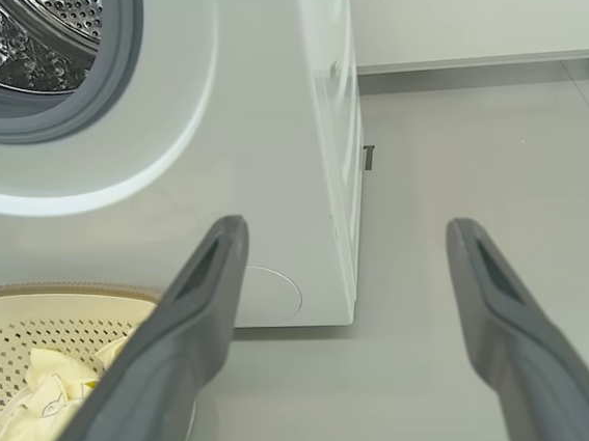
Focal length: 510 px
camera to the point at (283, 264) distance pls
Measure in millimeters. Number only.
525
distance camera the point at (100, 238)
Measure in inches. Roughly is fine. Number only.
21
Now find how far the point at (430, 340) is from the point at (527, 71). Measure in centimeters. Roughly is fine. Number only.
74
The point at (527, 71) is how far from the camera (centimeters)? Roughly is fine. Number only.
105
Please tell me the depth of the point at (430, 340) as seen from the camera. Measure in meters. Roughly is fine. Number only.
0.59
